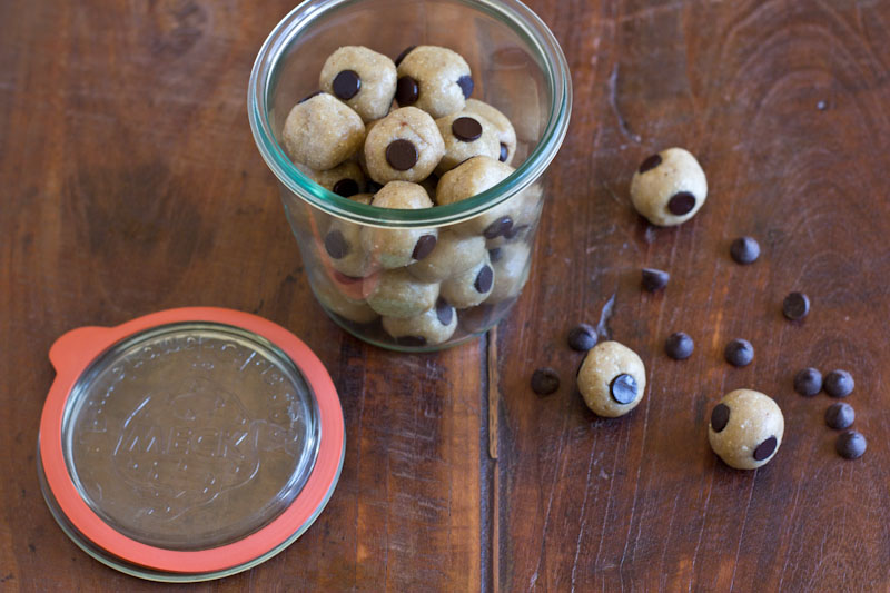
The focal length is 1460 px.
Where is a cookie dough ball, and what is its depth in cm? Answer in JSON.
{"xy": [399, 238], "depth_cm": 48.8}
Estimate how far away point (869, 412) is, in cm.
54.7
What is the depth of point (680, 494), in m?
0.531
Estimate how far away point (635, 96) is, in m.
0.613
